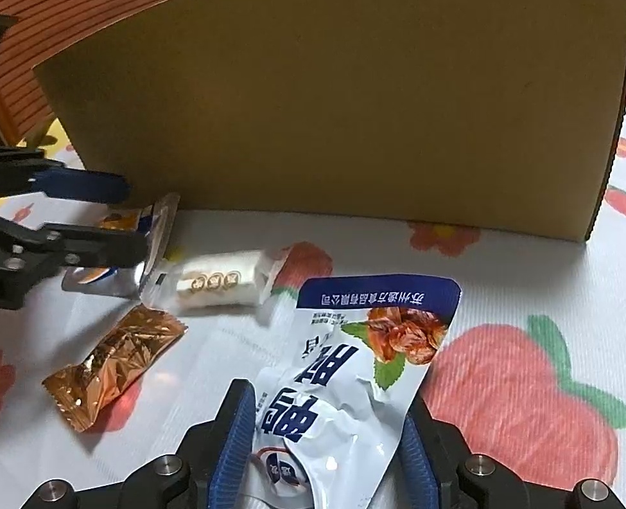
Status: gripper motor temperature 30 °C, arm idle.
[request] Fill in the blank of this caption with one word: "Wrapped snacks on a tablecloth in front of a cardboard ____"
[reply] box
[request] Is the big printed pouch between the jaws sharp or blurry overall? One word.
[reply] Sharp
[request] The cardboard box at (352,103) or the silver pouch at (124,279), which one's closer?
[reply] cardboard box
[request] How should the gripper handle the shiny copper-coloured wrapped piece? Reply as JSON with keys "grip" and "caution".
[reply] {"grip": "light pinch across the middle", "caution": "avoid crushing it or tearing the wrapper"}
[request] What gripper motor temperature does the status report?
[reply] The status reports a gripper motor temperature of 30 °C.
